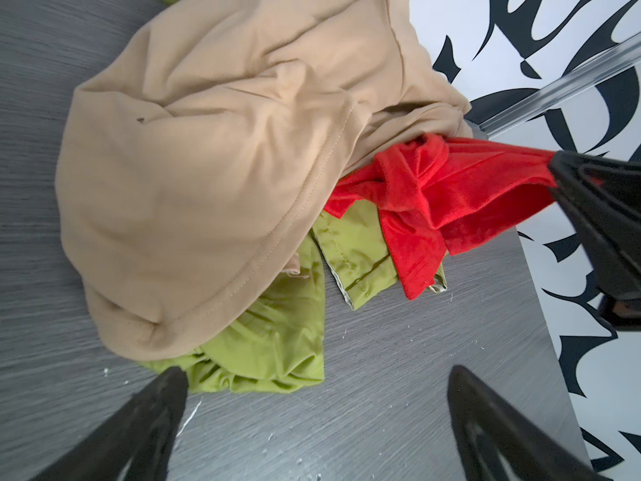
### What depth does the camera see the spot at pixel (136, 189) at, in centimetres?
14.3

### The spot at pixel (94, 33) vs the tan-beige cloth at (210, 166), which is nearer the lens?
tan-beige cloth at (210, 166)

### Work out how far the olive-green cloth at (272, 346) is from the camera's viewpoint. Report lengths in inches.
6.6

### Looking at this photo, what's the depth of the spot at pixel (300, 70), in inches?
7.5

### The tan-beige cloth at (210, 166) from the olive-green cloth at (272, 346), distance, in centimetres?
11.0

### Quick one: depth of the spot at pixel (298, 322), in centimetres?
18.0

